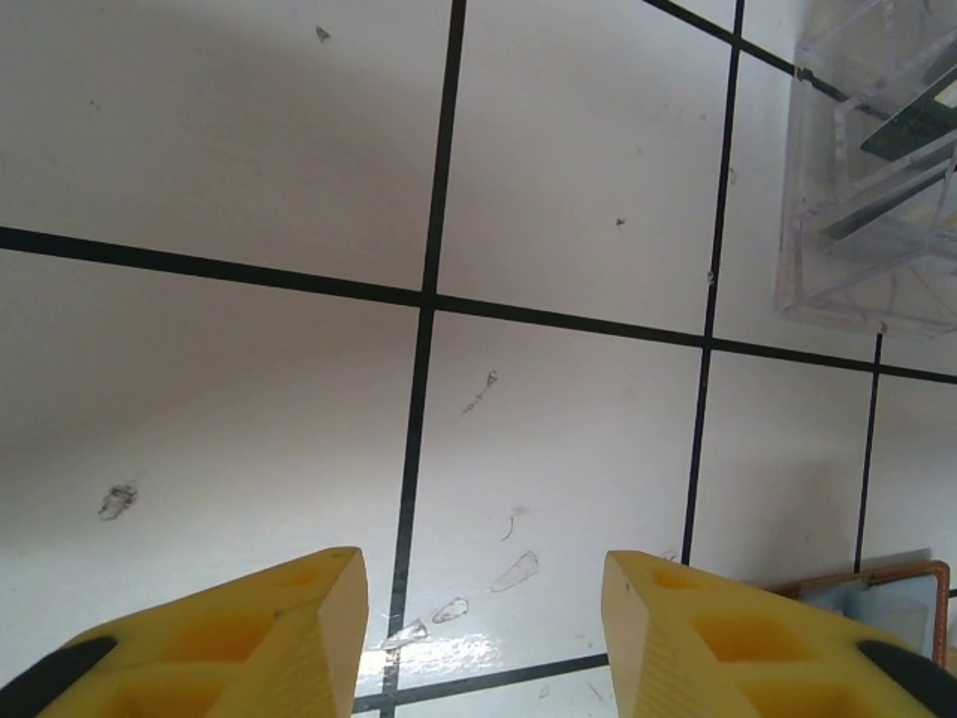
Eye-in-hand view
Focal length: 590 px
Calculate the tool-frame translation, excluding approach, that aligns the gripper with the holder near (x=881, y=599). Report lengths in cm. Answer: 16.2 centimetres right / 11.9 centimetres down
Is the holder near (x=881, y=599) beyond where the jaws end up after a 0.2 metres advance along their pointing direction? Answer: no
